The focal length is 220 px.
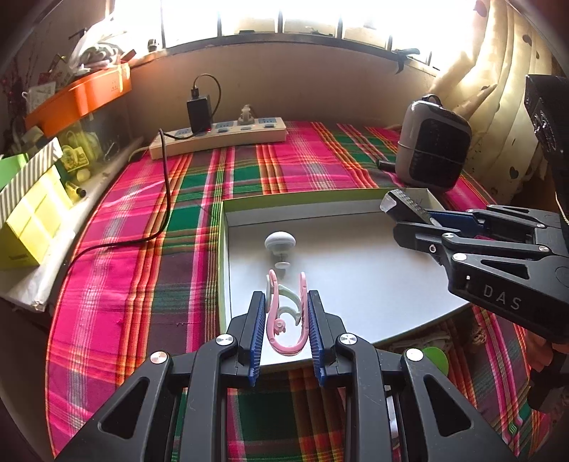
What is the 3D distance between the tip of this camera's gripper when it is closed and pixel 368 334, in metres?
0.077

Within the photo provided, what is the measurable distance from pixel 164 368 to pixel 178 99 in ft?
1.811

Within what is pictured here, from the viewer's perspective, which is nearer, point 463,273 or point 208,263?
point 463,273

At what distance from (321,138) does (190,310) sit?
0.368 meters

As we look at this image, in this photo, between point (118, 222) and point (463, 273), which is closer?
point (463, 273)

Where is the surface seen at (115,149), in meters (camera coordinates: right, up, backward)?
(-0.387, 0.210, -0.358)

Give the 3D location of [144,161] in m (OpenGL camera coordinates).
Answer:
(-0.265, 0.151, -0.333)

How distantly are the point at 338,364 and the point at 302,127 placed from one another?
1.482ft

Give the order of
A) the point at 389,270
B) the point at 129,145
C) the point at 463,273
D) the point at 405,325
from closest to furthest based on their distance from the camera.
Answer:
the point at 463,273
the point at 405,325
the point at 389,270
the point at 129,145

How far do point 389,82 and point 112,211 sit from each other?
64.8 centimetres

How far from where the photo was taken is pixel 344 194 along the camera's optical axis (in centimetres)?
21.2

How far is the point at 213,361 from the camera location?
0.213 feet

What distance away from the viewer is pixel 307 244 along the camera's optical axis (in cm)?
20.6

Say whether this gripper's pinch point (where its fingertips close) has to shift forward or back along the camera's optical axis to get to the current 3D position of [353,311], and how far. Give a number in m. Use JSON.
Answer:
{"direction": "forward", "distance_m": 0.032}

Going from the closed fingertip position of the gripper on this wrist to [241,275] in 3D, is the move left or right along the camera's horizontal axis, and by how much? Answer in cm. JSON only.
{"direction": "left", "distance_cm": 3.6}

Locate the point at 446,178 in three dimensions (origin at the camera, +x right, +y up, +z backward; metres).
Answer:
(0.244, 0.095, -0.254)

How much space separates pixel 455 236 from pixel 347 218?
138 millimetres

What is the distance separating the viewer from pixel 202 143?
0.335 metres

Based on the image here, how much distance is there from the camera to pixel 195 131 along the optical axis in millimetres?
335

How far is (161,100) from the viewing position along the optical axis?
1.263 feet

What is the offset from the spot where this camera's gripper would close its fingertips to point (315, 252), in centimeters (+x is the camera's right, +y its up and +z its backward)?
(2.9, 2.5, -7.0)

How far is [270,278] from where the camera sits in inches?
4.99

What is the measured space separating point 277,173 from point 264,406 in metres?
0.263

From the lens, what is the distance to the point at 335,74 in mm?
398

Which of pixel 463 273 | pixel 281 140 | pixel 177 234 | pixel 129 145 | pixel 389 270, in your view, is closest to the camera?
pixel 463 273

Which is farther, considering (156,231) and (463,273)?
(156,231)

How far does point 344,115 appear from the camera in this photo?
476mm
